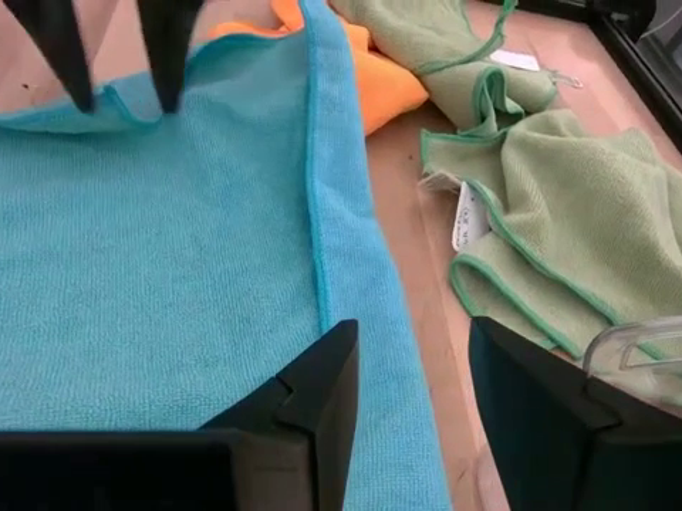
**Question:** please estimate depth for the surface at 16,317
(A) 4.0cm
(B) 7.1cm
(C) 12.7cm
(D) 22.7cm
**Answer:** (D) 22.7cm

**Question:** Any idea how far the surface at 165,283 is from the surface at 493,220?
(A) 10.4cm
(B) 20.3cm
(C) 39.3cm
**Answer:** (B) 20.3cm

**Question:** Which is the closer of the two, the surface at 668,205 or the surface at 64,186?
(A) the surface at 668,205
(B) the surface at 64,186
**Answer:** (B) the surface at 64,186

